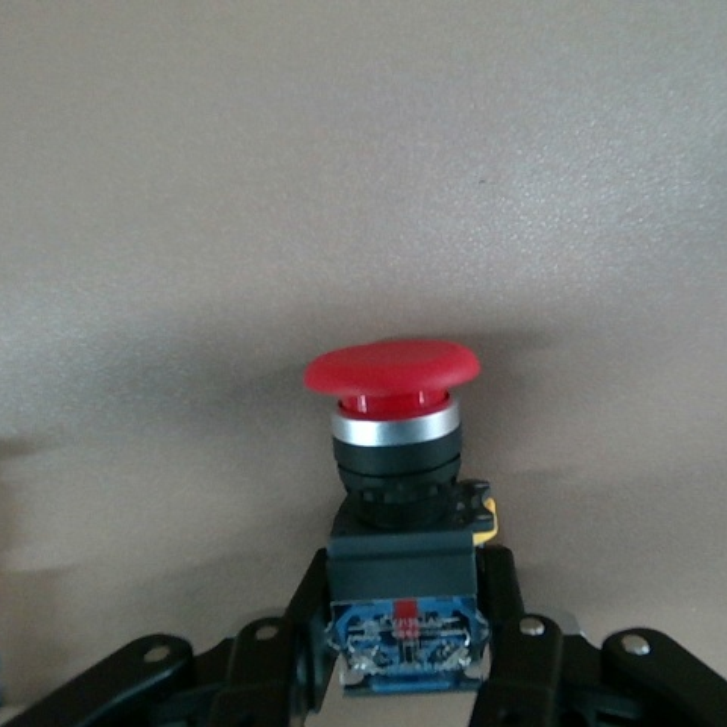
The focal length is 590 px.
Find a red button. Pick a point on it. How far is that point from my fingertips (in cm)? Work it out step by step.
Where the fingertips would meet: at (413, 579), depth ≈ 16.4 cm
Red button: at (385, 379), depth ≈ 12.7 cm
Ahead = object depth − fingertip depth = 12.7 − 16.4 = -3.7 cm
Right of the fingertips ≈ -0.4 cm
Down from the fingertips ≈ -5.7 cm
Total distance = √(ahead² + right² + down²) = √((-3.7)² + (-0.4)² + (-5.7)²) = 6.8 cm
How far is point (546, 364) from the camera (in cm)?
15.0
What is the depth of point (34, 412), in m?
0.154
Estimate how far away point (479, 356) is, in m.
0.150
